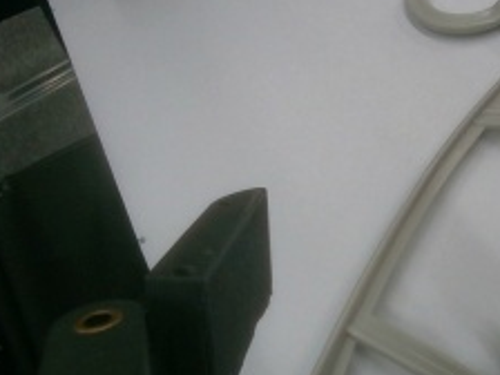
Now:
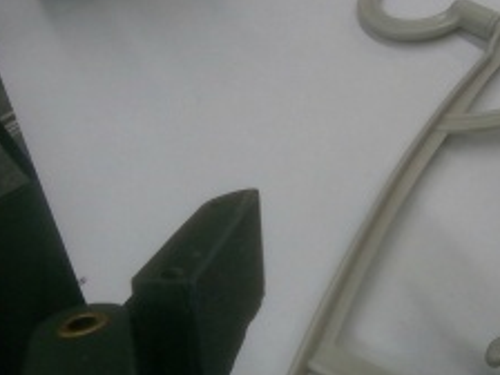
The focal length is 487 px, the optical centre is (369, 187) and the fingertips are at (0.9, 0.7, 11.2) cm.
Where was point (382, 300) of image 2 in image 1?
[416, 278]
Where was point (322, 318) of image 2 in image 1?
[362, 289]
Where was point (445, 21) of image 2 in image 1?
[489, 17]
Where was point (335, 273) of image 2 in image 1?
[375, 250]
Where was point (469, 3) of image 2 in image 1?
out of view
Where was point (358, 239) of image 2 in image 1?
[397, 221]
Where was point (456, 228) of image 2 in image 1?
[488, 218]
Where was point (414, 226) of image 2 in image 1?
[448, 213]
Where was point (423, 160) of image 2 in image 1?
[461, 151]
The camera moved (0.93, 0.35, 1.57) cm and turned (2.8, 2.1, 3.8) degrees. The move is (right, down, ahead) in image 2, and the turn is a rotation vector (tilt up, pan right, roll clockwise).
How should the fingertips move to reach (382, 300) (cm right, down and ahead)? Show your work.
In image 1: (416, 278)
Lens distortion: small
Without the rotation = (416, 278) rotated by (-2.8, -2.1, -3.8) degrees = (405, 300)
Disparity in x = 405 - 382 = 23 px
Pixels from centre = 405 - 369 = 36 px
Depth = (focal length × move right - pixels from centre × move ahead) / disparity = (487 × 0.93 - 36 × 1.57) / 23 = (452.91 - 56.52) / 23 = 396.39 / 23 = 17.2 cm
Right of the camera = (x - centre x) × depth / focal length = (382 - 369) × 17.2 / 487 = 0.5 cm
Down from the camera = (y - centre y) × depth / focal length = (300 - 187) × 17.2 / 487 = 4.0 cm
From the fingertips = (right, down, depth) - fingertips = (0.5, 4.0, 17.2) - (0.9, 0.7, 11.2) = (-0.4, 3.3, 6.0) cm
Is that point where the fingertips would close? no
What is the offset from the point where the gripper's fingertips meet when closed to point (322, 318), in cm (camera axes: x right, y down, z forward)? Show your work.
In image 1: (362, 289)
Lens distortion: small
Without the rotation = (362, 289) rotated by (-2.8, -2.1, -3.8) degrees = (352, 315)
Disparity in x = 352 - 322 = 30 px
Pixels from centre = 352 - 369 = -17 px
Depth = (focal length × move right - pixels from centre × move ahead) / disparity = (487 × 0.93 - (-17) × 1.57) / 30 = (452.91 - (-26.69)) / 30 = 479.6 / 30 = 16.0 cm
Right of the camera = (x - centre x) × depth / focal length = (322 - 369) × 16.0 / 487 = -1.5 cm
Down from the camera = (y - centre y) × depth / focal length = (318 - 187) × 16.0 / 487 = 4.3 cm
From the fingertips = (right, down, depth) - fingertips = (-1.5, 4.3, 16.0) - (0.9, 0.7, 11.2) = (-2.4, 3.6, 4.8) cm
Is that point where the fingertips would close? no
